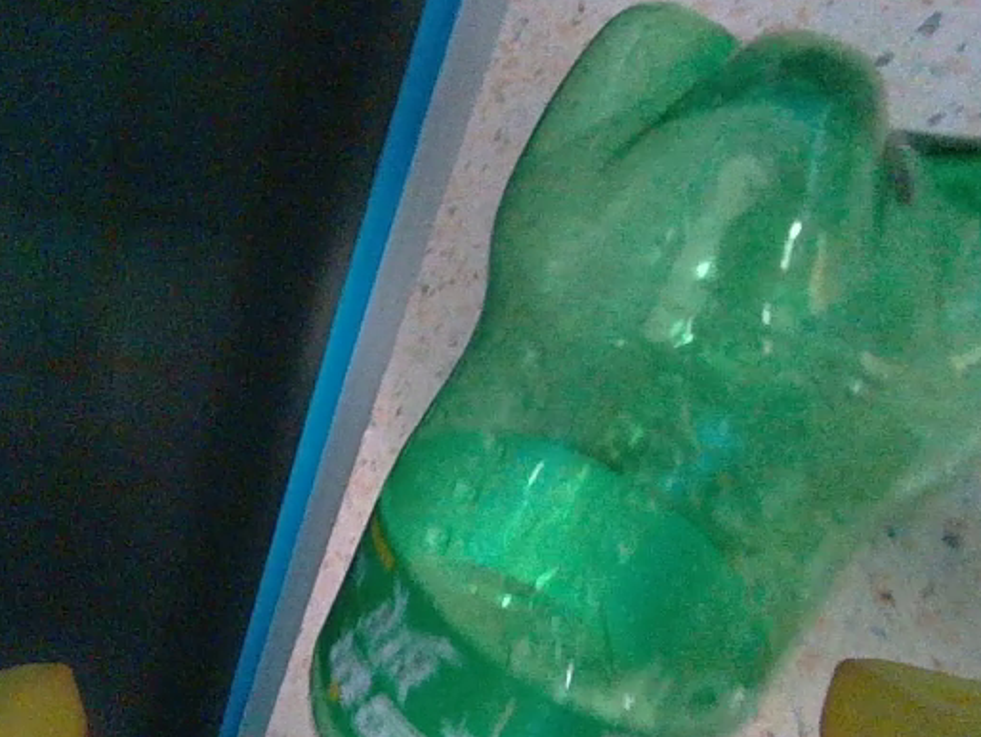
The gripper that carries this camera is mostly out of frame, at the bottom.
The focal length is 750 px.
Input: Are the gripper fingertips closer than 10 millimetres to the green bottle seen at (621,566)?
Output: no
